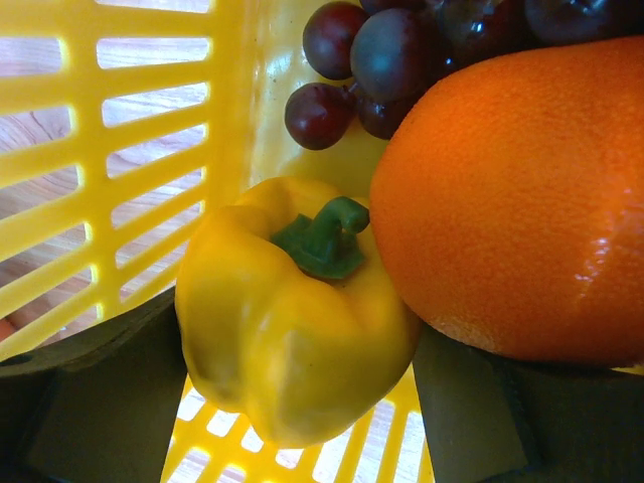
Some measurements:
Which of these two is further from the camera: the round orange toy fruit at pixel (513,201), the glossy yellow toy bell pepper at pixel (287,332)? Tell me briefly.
The glossy yellow toy bell pepper is farther.
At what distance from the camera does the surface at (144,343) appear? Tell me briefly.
Estimated at 97 millimeters.
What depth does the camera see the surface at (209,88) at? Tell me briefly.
122 millimeters, roughly.
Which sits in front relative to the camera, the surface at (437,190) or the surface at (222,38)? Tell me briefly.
The surface at (437,190) is in front.
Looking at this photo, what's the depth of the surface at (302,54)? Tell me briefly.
132 millimeters, roughly.
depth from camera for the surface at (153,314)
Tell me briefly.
Its depth is about 106 millimeters.
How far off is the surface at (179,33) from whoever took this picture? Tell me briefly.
It's roughly 103 millimeters from the lens.
